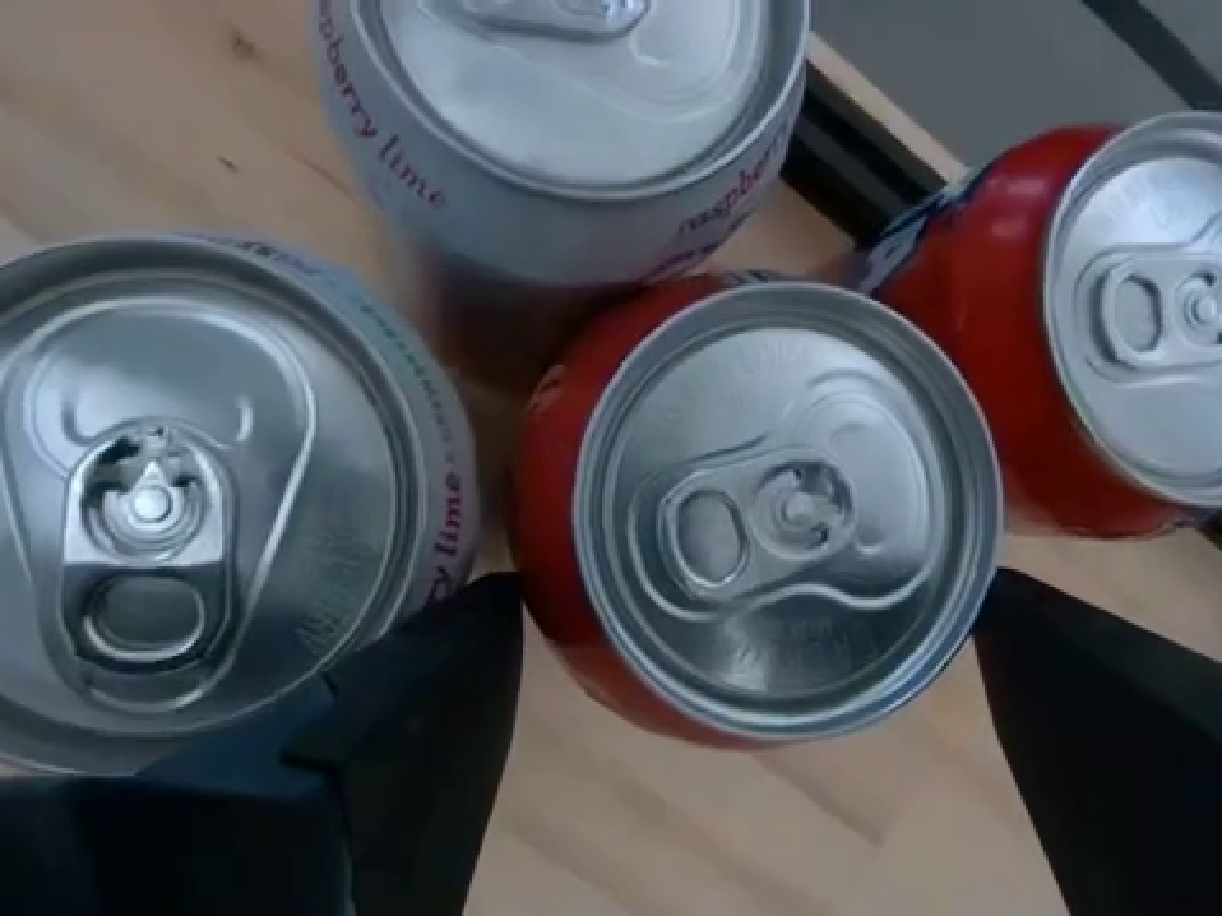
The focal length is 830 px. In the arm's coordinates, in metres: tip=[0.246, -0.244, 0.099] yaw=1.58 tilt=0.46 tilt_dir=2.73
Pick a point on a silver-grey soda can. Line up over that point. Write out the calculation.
Silver-grey soda can: at (562, 126)
Going straight down, the gripper lands at: (731, 599)
Error right in the picture ≈ -0.024 m
Error up in the picture ≈ 0.054 m
Picture right, in the arm's axes = (cos(yaw), sin(yaw)) = (cos(1.58), sin(1.58)) = (-0.009, 1.000)
Picture up, in the arm's axes = (-sin(yaw), cos(yaw)) = (-1.000, -0.009)
Move = error right × picture right + error up × picture up = -0.024 × (-0.009, 1.000) + 0.054 × (-1.000, -0.009) = (-0.054, -0.024) m
New position = tip + move = (0.246, -0.244) + (-0.054, -0.024) = (0.192, -0.268) m
Length of the move = √((-0.054)² + (-0.024)²) = 0.059 m
Lined up before moving (within 0.02 m)? 0.059 ≥ 0.02, so no
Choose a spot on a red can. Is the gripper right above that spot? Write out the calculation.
Red can: at (1131, 276)
Going straight down, the gripper lands at: (731, 599)
Error right in the picture ≈ 0.052 m
Error up in the picture ≈ 0.043 m
Picture right, in the arm's axes = (cos(yaw), sin(yaw)) = (cos(1.58), sin(1.58)) = (-0.009, 1.000)
Picture up, in the arm's axes = (-sin(yaw), cos(yaw)) = (-1.000, -0.009)
Move = error right × picture right + error up × picture up = 0.052 × (-0.009, 1.000) + 0.043 × (-1.000, -0.009) = (-0.043, 0.052) m
New position = tip + move = (0.246, -0.244) + (-0.043, 0.052) = (0.203, -0.192) m
Length of the move = √((-0.043)² + 0.052²) = 0.067 m
Lined up (within 0.02 m)? 0.067 ≥ 0.02, so no
